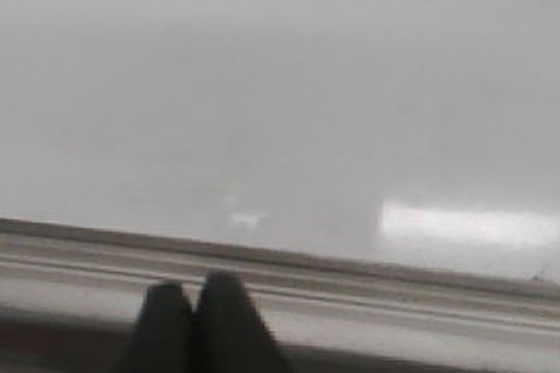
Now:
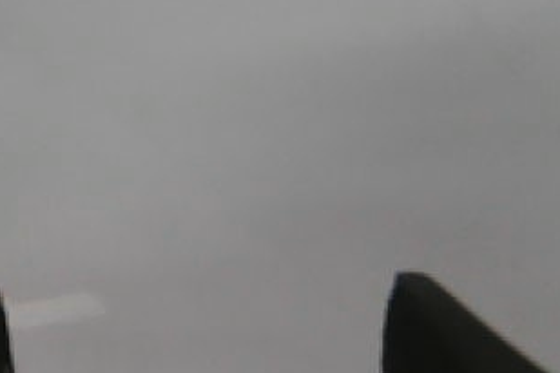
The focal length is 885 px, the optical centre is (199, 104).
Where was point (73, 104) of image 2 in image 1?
out of view
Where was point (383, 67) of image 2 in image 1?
out of view
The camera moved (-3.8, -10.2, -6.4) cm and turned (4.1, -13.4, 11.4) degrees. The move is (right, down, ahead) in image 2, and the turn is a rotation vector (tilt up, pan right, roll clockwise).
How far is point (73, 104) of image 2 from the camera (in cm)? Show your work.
In image 1: out of view, so can't triangulate
Depth ≈ 30.4 cm
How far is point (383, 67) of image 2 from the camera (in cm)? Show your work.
In image 1: out of view, so can't triangulate
Depth ≈ 26.9 cm
